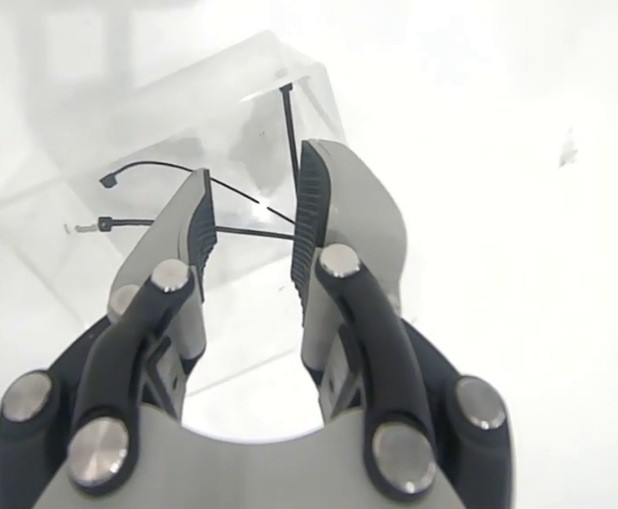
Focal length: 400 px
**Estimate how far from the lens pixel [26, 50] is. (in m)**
Measured from the camera, pixel [26, 50] is 0.101m away.

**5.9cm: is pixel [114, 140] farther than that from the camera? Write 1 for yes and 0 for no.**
1

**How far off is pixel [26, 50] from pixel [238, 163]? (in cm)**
Straight-line distance, pixel [238, 163] to pixel [26, 50]: 7.9cm.

